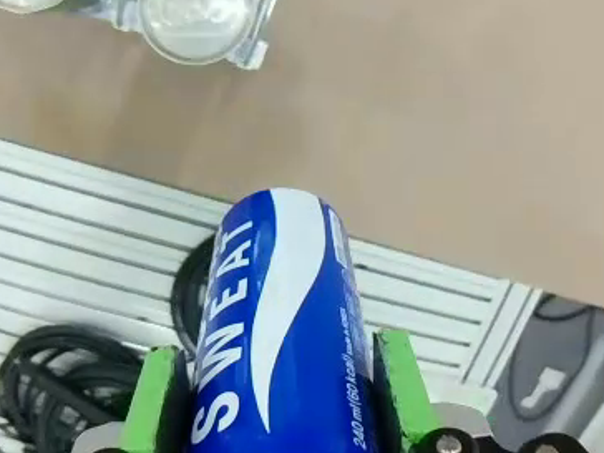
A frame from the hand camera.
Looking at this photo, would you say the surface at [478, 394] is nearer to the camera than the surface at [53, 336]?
no
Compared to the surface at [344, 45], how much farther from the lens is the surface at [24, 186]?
My estimate is 14.6 cm.
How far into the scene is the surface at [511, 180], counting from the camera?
That's 45.2 cm.
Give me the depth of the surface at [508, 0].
Its depth is about 40.1 cm.
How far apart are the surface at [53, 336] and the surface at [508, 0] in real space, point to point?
About 53.1 cm, straight-line.
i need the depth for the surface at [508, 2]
40.1 cm from the camera.
